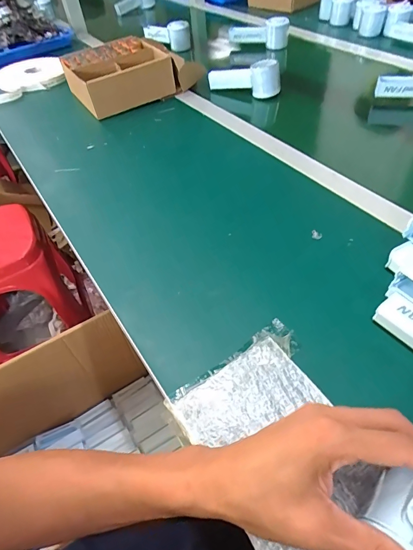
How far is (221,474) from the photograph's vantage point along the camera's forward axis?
0.244 m

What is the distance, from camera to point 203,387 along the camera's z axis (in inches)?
13.22

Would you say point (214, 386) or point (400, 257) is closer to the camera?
point (214, 386)

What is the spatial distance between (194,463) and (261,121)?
0.733 m

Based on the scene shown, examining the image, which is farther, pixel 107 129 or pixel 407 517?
pixel 107 129

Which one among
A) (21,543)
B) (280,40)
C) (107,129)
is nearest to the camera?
(21,543)

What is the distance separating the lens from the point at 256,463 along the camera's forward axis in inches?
9.25

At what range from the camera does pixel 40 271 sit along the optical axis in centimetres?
95.3

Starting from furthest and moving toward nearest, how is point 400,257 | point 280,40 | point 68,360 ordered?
point 280,40 > point 68,360 > point 400,257

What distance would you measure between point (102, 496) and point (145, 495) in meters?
0.039

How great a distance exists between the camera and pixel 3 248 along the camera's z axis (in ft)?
3.041

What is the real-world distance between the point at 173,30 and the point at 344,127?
128.0 cm

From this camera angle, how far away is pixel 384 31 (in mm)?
894

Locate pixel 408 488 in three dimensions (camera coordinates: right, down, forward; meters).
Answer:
(0.130, 0.137, 0.231)

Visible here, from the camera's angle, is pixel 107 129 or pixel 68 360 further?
pixel 68 360

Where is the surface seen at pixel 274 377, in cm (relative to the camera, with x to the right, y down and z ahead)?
(6.4, 9.6, 33.5)

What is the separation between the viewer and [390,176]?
2083 millimetres

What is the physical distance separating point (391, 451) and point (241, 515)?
0.102 meters

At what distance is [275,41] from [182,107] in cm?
41.6

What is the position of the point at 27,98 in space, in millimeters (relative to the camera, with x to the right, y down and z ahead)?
(-385, -381, 770)

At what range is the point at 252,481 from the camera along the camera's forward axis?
23.0 cm

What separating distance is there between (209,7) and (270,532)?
1.437 meters

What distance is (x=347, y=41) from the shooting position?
1.055 metres
